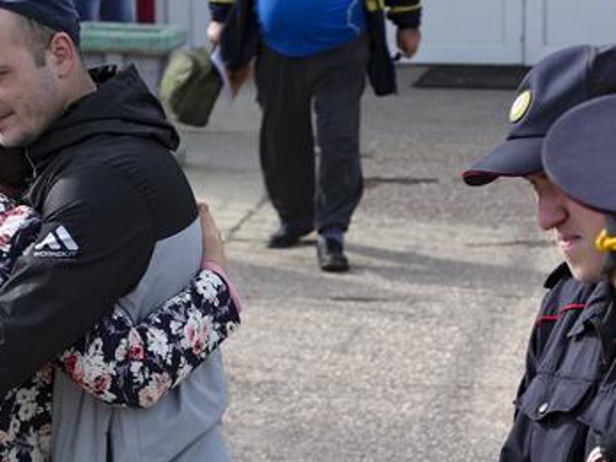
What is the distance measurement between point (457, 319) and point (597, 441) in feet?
18.8

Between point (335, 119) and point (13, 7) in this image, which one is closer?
point (13, 7)

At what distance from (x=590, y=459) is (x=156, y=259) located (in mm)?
1007

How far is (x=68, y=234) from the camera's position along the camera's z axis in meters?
3.41

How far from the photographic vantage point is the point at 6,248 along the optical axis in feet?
11.4

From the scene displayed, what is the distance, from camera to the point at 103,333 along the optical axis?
3472 millimetres

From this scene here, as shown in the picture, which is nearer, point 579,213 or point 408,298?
point 579,213

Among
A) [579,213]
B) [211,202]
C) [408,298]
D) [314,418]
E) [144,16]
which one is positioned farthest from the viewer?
[144,16]

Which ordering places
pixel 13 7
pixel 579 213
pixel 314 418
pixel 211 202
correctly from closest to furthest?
pixel 579 213
pixel 13 7
pixel 314 418
pixel 211 202

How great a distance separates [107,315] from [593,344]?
892 mm

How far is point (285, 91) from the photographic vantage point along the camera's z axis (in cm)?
919

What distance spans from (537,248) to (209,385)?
6082mm

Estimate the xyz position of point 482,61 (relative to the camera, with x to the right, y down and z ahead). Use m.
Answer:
(1.11, -1.09, 14.25)

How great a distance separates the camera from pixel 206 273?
3666mm

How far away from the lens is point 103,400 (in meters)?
3.51

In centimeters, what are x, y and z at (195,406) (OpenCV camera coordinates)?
(-18, 28, 363)

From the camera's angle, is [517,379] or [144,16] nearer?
[517,379]

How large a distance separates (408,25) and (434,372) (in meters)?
1.85

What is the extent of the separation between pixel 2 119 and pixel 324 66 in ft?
18.5

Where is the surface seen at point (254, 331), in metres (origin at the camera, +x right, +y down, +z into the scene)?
(-0.20, 0.38, 8.33)

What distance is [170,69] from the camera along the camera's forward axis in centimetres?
1073

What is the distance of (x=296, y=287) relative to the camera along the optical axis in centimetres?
899

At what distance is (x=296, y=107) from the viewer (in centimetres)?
925
